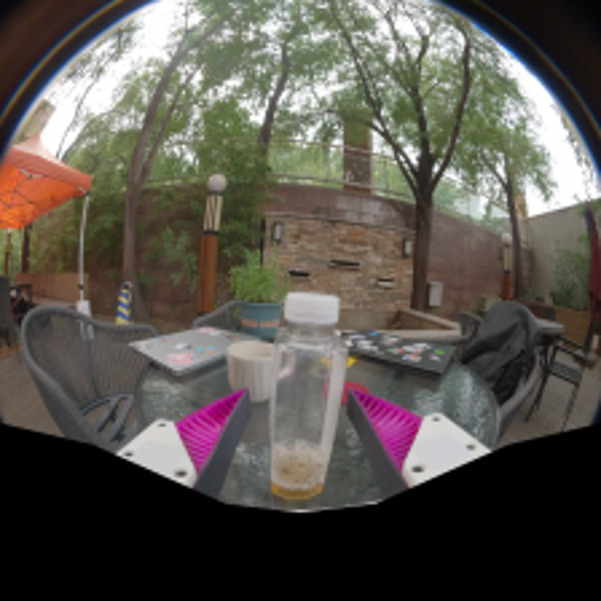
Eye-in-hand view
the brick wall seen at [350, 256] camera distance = 347 cm
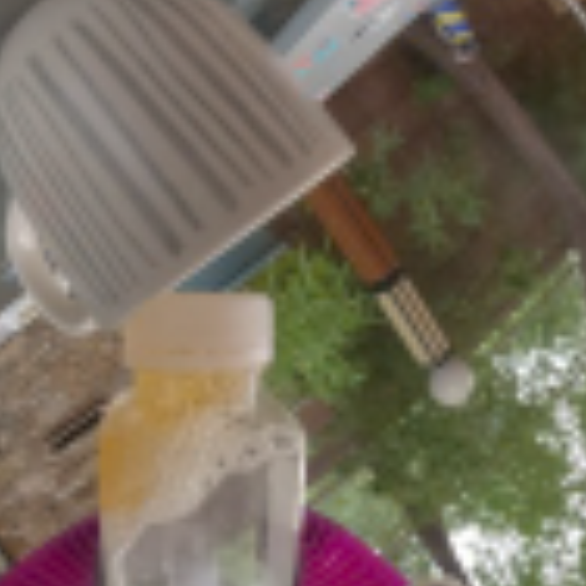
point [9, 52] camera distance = 13 cm
